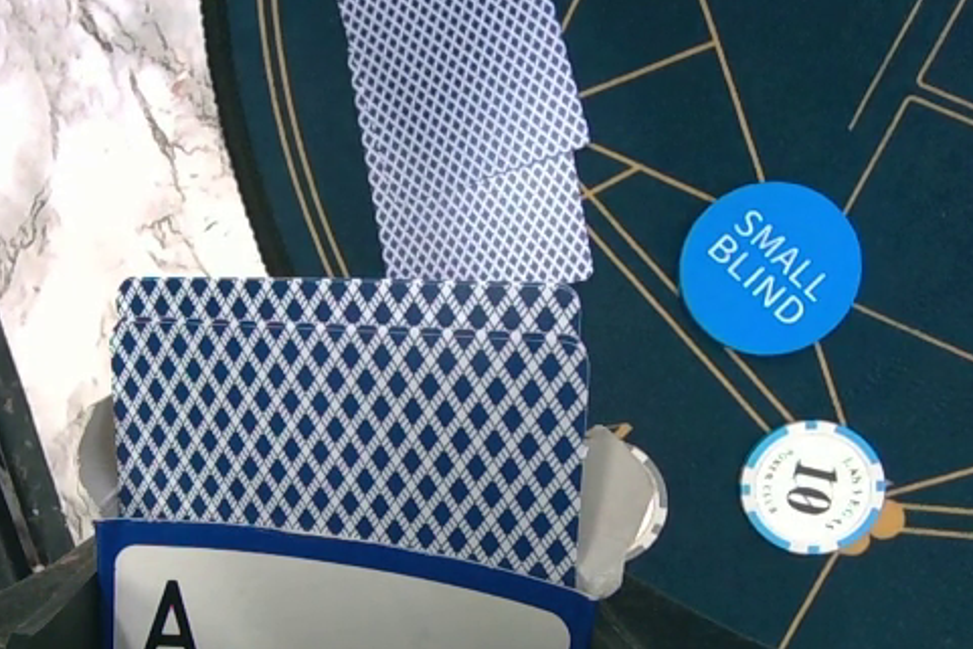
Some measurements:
From the image, the width of the blue disc at (x=769, y=267) is estimated at 5.0 centimetres.
Looking through the camera, the blue disc at (x=769, y=267) is about 23.0 centimetres away.
